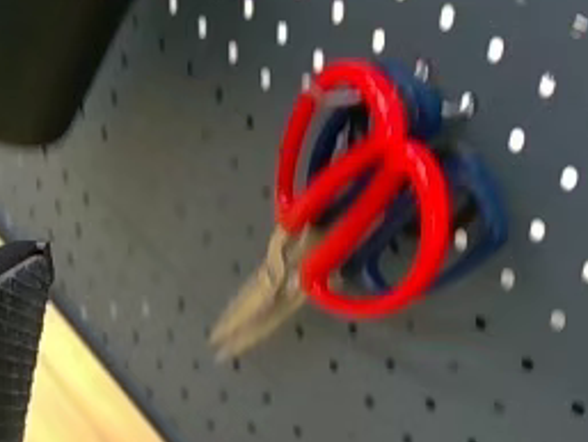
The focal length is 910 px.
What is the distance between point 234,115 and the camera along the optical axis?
1.338ft

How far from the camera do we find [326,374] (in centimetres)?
40.6

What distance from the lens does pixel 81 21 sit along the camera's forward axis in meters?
0.36

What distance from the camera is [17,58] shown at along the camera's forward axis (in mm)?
371

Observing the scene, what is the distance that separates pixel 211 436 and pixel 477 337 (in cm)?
19.3

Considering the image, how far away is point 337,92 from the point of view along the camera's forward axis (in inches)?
12.44

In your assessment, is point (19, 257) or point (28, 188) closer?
point (19, 257)

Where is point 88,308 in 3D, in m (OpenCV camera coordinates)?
(-0.124, 0.052, 0.542)

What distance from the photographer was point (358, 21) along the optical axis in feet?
1.14

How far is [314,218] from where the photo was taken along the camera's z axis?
0.32 meters

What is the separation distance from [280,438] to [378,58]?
0.20 meters

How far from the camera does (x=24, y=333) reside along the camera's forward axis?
0.10 meters

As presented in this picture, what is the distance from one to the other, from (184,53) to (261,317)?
0.13m

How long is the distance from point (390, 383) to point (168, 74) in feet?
0.59

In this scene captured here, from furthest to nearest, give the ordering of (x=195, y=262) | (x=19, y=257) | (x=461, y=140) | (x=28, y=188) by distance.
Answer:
1. (x=28, y=188)
2. (x=195, y=262)
3. (x=461, y=140)
4. (x=19, y=257)

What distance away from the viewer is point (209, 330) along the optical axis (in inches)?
18.17

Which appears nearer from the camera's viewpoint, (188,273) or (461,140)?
(461,140)

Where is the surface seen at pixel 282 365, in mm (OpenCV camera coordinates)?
(-6, 67, 426)

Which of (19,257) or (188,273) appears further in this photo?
(188,273)

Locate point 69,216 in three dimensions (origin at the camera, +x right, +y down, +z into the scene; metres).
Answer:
(-0.134, -0.003, 0.534)

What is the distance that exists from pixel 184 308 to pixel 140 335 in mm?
49

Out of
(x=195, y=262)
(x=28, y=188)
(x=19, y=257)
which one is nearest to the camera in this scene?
(x=19, y=257)

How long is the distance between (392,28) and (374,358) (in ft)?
0.45
